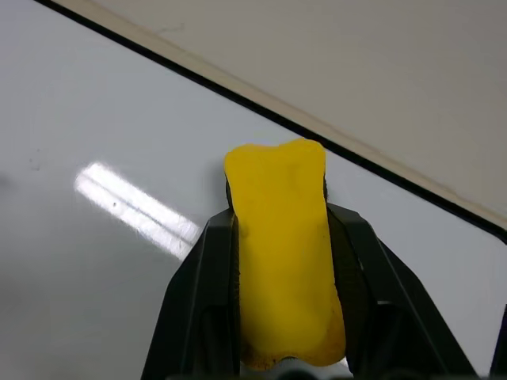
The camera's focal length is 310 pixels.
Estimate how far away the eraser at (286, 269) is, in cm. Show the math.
Real size ≈ 6.3 cm
Edge pixels: (274, 146), (295, 356)
Size in pixels = √((295 − 274)² + (356 − 146)²) = 211 px
Distance from the camera = focal length × real size ÷ size in pixels = 310 × 6.3 ÷ 211 = 9.3 cm
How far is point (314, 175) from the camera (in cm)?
9.9
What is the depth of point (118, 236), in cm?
11.5
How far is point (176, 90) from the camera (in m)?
0.136
